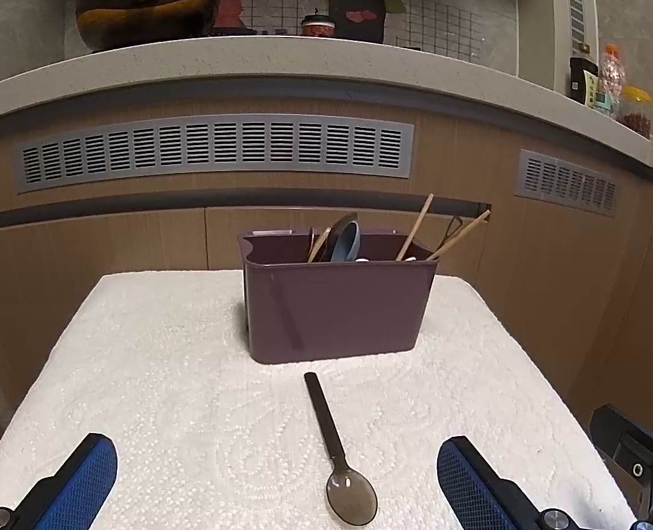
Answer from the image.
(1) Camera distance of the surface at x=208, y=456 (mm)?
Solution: Around 241 millimetres.
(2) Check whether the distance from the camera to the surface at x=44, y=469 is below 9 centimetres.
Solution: Nope.
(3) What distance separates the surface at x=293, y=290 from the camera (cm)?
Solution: Around 32.4 centimetres.
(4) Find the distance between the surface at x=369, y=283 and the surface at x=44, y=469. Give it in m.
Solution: Around 0.316 metres.
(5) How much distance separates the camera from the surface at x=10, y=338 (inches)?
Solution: Around 20.4 inches.
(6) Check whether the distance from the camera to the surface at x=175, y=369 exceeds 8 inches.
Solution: Yep.
